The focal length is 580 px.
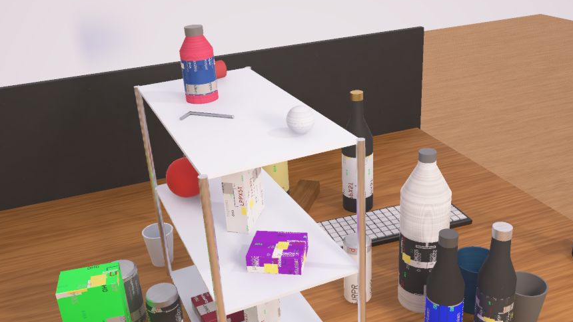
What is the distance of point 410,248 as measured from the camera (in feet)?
3.392

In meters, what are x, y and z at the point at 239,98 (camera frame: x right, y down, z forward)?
(-0.079, -0.104, 0.963)

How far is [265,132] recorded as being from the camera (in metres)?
0.817

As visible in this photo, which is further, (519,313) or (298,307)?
(298,307)

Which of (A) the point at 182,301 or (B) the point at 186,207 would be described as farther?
(A) the point at 182,301

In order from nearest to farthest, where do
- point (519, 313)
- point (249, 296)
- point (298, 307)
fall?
point (249, 296) < point (519, 313) < point (298, 307)

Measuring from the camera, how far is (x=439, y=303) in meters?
0.921

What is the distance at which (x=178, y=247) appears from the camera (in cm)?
133.7

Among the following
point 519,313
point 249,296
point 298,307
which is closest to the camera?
point 249,296

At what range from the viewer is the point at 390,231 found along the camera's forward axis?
131.3cm

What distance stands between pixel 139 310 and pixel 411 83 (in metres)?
1.153

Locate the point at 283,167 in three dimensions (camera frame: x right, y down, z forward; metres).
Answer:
(-0.007, 0.016, 1.438)

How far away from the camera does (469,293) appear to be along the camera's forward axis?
1051mm

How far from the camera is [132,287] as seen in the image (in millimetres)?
1050

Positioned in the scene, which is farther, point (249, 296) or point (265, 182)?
point (265, 182)

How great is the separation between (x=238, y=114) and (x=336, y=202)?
65.3 cm

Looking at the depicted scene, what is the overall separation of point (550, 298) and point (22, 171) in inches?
51.31

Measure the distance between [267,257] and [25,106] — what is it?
37.10 inches

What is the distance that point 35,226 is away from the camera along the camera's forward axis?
146.6 cm

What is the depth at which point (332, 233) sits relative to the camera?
1.323 metres

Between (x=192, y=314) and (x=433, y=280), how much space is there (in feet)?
1.526

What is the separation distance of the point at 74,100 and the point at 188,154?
2.883ft

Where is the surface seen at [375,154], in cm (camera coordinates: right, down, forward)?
(26.9, -2.1, 174.7)
